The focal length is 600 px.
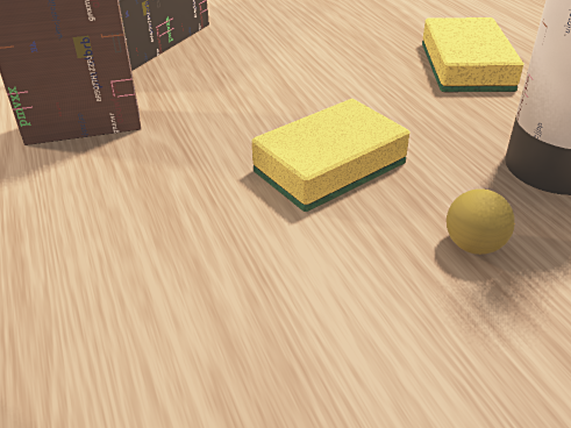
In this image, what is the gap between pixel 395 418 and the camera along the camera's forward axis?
0.308 metres

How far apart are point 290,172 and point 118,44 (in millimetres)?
179

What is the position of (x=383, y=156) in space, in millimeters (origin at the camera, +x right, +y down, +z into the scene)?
(75, -44, 459)

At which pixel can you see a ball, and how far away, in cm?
(480,221), 37.4 cm

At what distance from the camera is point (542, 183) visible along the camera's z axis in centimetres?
45.1

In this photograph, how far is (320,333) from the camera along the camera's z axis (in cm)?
35.1

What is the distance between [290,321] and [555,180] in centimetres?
23.3

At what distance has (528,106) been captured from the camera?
0.437m

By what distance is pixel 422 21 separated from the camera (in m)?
0.713

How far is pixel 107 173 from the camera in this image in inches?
18.81

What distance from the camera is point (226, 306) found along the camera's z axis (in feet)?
1.208

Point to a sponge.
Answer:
(471, 55)

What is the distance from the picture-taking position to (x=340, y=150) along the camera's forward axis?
444 millimetres

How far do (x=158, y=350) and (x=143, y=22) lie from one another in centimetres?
38.9

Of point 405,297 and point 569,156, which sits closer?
point 405,297

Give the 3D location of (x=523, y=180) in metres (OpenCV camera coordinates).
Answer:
(0.183, -0.025, 0.462)

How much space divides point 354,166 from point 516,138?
0.129 metres
